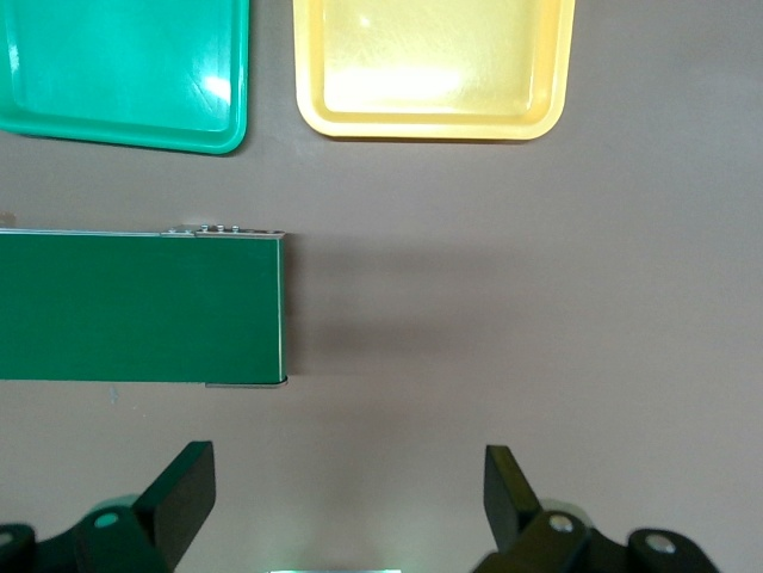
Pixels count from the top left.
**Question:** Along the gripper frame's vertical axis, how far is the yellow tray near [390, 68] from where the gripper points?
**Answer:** up by 245 millimeters

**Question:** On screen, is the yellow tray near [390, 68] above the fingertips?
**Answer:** yes

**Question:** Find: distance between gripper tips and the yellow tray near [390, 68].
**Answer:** 412 millimeters

